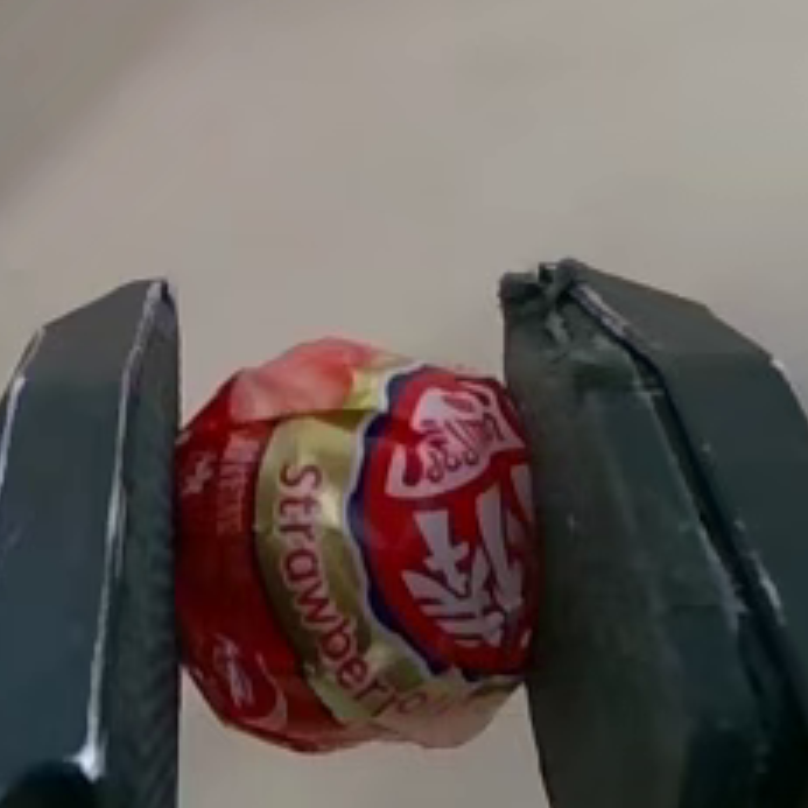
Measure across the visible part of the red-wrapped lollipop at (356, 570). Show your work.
Real size ~ 2.4 cm
Endpoints: (356, 344), (356, 743)
Apparent size = 743 - 344 = 399 px
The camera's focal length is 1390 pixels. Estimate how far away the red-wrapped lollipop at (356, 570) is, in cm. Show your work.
Distance = focal length * real size / apparent size = 1390 * 2.4 / 399 = 8.4 cm
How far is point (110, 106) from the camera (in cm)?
18.2
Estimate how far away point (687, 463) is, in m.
0.069
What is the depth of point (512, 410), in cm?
8.6
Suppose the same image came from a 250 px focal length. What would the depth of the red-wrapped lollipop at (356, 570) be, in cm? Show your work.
Distance = focal length * real size / apparent size = 250 * 2.4 / 399 = 1.5 cm
